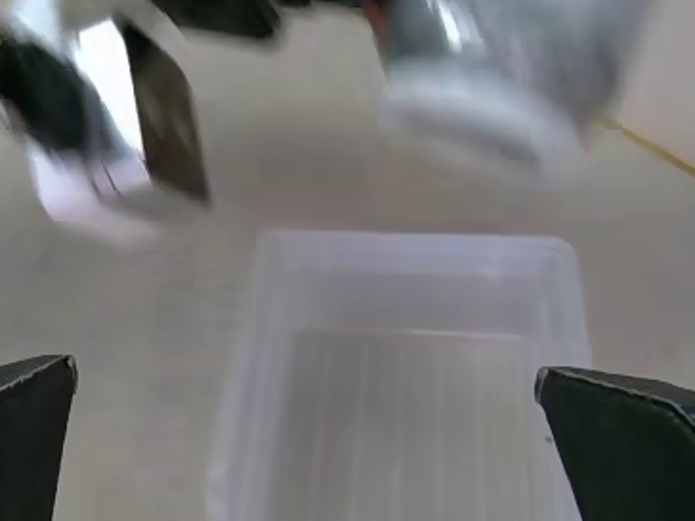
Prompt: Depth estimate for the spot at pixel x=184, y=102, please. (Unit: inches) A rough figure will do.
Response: 7in

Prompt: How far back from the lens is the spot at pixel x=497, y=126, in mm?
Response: 166mm

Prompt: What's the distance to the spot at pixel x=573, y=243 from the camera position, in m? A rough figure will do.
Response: 0.29m

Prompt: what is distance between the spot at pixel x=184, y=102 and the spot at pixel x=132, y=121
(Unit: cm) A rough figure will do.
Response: 3cm

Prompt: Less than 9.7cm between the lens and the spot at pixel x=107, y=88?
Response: No

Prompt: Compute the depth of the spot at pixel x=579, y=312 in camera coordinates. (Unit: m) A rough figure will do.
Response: 0.25m

